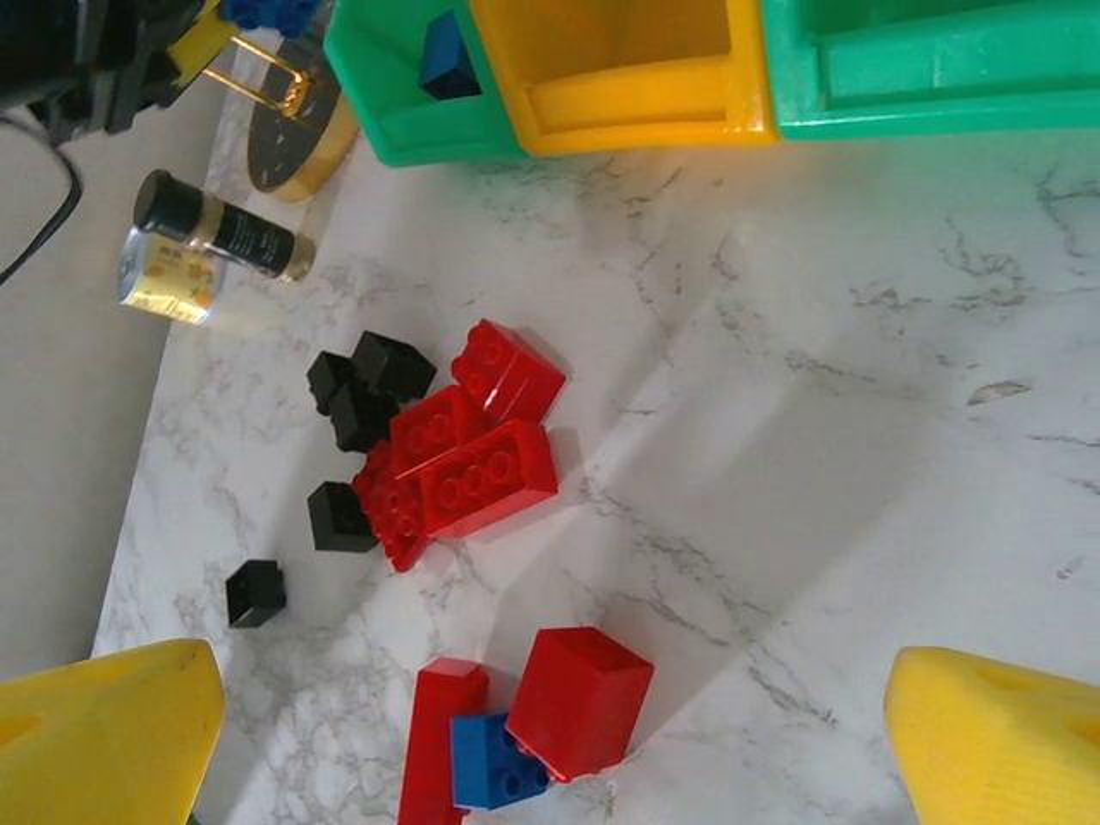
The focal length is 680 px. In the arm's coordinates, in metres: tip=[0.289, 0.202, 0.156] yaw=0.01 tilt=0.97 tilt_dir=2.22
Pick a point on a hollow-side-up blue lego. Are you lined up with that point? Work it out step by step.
Hollow-side-up blue lego: pixel (494, 777)
Spot straight below the gripper: (877, 652)
Gap right in the picture ≈ -0.129 m
Gap up in the picture ≈ -0.046 m
Picture right, in the arm's axes = (cos(yaw), sin(yaw)) = (cos(0.01), sin(0.01)) = (1.000, 0.010)
Picture up, in the arm's axes = (-sin(yaw), cos(yaw)) = (-0.010, 1.000)
Move = gap right × picture right + gap up × picture up = -0.129 × (1.000, 0.010) + (-0.046) × (-0.010, 1.000) = (-0.129, -0.047) m
Goal = tip + move = (0.289, 0.202) + (-0.129, -0.047) = (0.160, 0.155) m
Length of the move = √((-0.129)² + (-0.047)²) = 0.137 m
Lined up (within 0.02 m)? 0.137 ≥ 0.02, so no
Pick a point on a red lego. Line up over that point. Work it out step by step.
Red lego: pixel (581, 686)
Spot straight below the gripper: (877, 652)
Gap right in the picture ≈ -0.085 m
Gap up in the picture ≈ -0.011 m
Picture right, in the arm's axes = (cos(yaw), sin(yaw)) = (cos(0.01), sin(0.01)) = (1.000, 0.010)
Picture up, in the arm's axes = (-sin(yaw), cos(yaw)) = (-0.010, 1.000)
Move = gap right × picture right + gap up × picture up = -0.085 × (1.000, 0.010) + (-0.011) × (-0.010, 1.000) = (-0.085, -0.012) m
Goal = tip + move = (0.289, 0.202) + (-0.085, -0.012) = (0.204, 0.190) m
Length of the move = √((-0.085)² + (-0.012)²) = 0.086 m
Lined up to begin with (within 0.02 m)? 0.086 ≥ 0.02, so no
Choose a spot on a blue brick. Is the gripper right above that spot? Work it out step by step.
Blue brick: pixel (449, 78)
Spot straight below the gripper: (877, 652)
Gap right in the picture ≈ -0.162 m
Gap up in the picture ≈ 0.280 m
Picture right, in the arm's axes = (cos(yaw), sin(yaw)) = (cos(0.01), sin(0.01)) = (1.000, 0.010)
Picture up, in the arm's axes = (-sin(yaw), cos(yaw)) = (-0.010, 1.000)
Move = gap right × picture right + gap up × picture up = -0.162 × (1.000, 0.010) + 0.280 × (-0.010, 1.000) = (-0.165, 0.278) m
Goal = tip + move = (0.289, 0.202) + (-0.165, 0.278) = (0.124, 0.480) m
Length of the move = √((-0.165)² + 0.278²) = 0.323 m
Lined up (within 0.02 m)? 0.323 ≥ 0.02, so no
